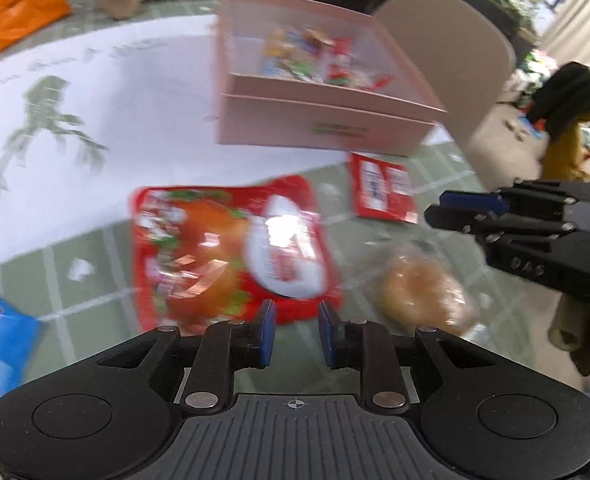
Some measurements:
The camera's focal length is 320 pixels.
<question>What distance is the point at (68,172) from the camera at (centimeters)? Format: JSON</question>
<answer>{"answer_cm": 19.3}</answer>
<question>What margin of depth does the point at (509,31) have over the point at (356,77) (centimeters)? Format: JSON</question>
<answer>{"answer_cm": 88.0}</answer>
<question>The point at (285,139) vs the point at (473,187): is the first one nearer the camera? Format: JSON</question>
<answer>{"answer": true}</answer>
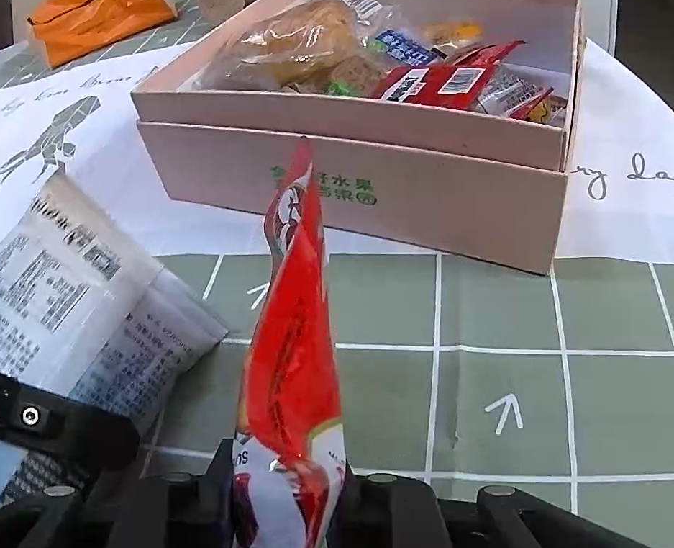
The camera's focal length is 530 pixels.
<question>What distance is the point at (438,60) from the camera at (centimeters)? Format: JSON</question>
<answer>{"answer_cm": 28.2}</answer>
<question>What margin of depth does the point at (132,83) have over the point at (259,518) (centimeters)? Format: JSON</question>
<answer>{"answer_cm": 33.8}</answer>
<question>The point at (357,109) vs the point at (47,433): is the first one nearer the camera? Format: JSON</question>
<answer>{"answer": false}</answer>
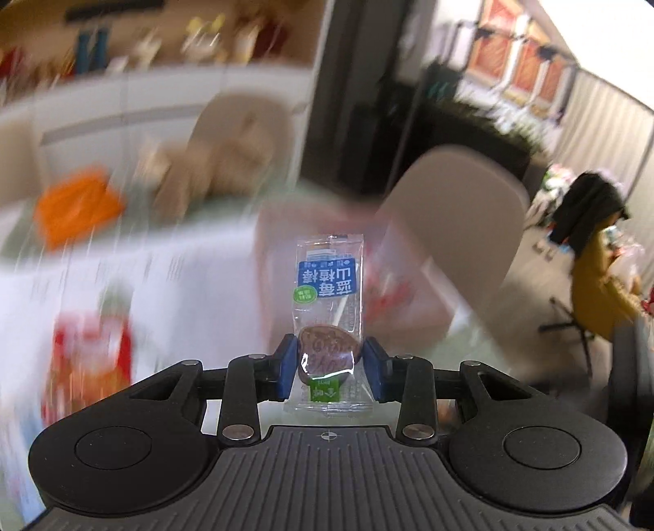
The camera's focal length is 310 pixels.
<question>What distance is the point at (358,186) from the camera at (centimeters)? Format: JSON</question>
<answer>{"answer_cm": 234.6}</answer>
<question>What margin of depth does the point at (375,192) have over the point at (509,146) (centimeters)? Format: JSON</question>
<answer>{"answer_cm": 90.3}</answer>
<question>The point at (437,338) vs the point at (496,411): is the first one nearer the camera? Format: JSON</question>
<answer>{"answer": false}</answer>
